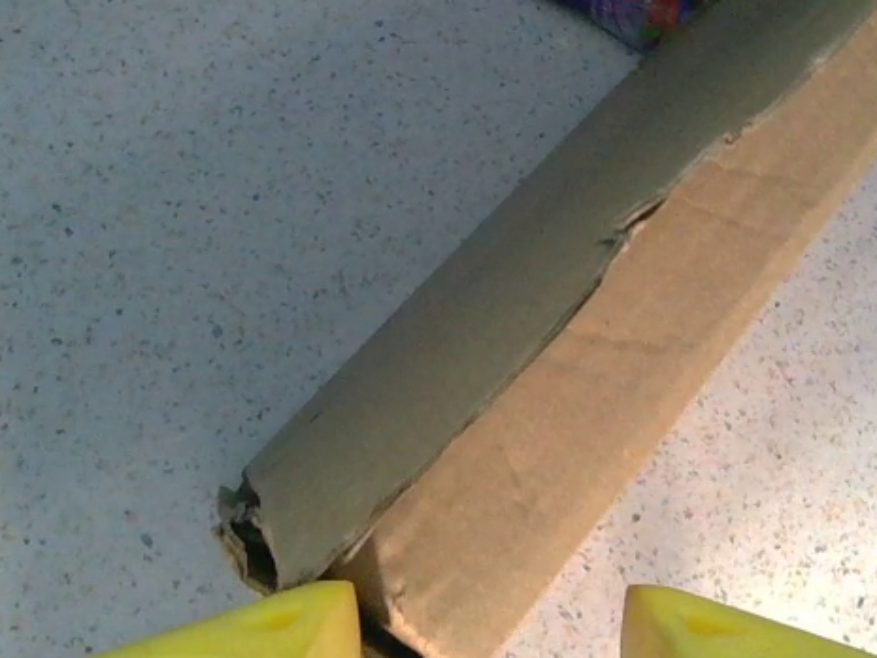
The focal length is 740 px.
Prompt: How far would my fingertips travel in a straight line to get to the cardboard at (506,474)? Measure in millimeters. Return JSON.
Response: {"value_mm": 38}

